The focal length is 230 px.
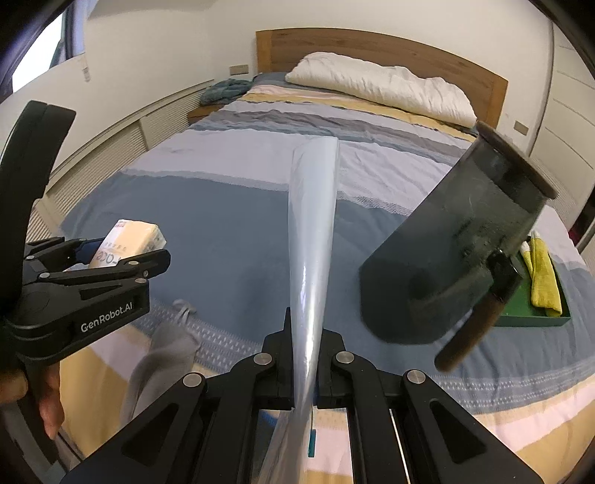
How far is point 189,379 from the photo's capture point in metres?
0.06

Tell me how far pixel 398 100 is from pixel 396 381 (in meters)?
1.25

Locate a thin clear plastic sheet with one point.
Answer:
(314,231)

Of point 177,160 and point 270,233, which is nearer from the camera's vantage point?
point 270,233

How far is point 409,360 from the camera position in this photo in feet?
0.81

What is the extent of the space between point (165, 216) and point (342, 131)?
60.5 cm

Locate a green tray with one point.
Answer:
(536, 317)

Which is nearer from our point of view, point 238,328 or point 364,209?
point 238,328

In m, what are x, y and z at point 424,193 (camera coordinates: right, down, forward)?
(0.289, -0.141, 0.462)

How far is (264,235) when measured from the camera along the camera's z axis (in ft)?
1.24

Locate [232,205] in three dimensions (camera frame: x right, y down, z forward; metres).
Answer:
(-0.129, -0.097, 0.431)

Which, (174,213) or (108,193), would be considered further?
(108,193)

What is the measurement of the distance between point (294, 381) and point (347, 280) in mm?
258

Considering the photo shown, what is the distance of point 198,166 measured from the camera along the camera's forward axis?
0.54 metres

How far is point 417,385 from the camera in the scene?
0.06 metres

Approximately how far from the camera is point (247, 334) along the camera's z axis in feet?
0.90

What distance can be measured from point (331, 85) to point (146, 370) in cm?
133.0

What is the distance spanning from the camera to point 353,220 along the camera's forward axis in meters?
0.40

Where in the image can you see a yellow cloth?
(543,275)

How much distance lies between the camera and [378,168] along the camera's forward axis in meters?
0.52
